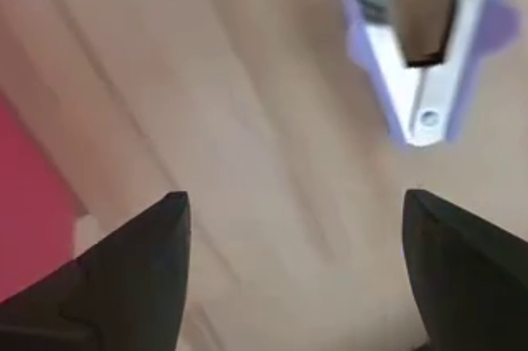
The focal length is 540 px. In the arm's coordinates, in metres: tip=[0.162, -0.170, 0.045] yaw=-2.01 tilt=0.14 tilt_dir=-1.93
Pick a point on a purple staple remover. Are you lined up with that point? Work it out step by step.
Purple staple remover: pixel (423, 93)
Where the gripper would land: (259, 118)
Gap right in the picture: about 0.046 m
Gap up in the picture: about 0.011 m
Picture right, in the arm's axes = (cos(yaw), sin(yaw)) = (cos(-2.01), sin(-2.01)) = (-0.425, -0.905)
Picture up, in the arm's axes = (-sin(yaw), cos(yaw)) = (0.905, -0.425)
Move = gap right * picture right + gap up * picture up = 0.046 * (-0.425, -0.905) + 0.011 * (0.905, -0.425) = (-0.010, -0.046) m
Target = tip + move = (0.162, -0.170) + (-0.010, -0.046) = (0.152, -0.216) m
Length of the move = sqrt((-0.010)^2 + (-0.046)^2) = 0.047 m
Lined up (within 0.02 m)? 0.047 >= 0.02, so no
